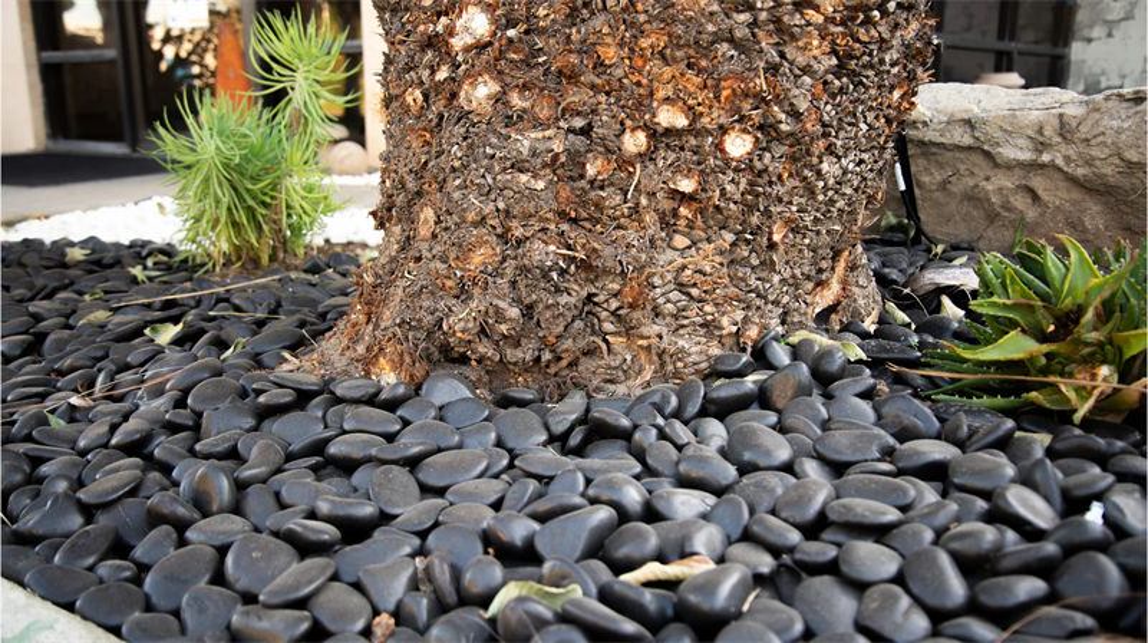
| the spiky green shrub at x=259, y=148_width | 0.37 m |
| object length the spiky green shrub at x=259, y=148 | 0.53 m |
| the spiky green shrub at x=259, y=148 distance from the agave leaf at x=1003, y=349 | 1.57 m |
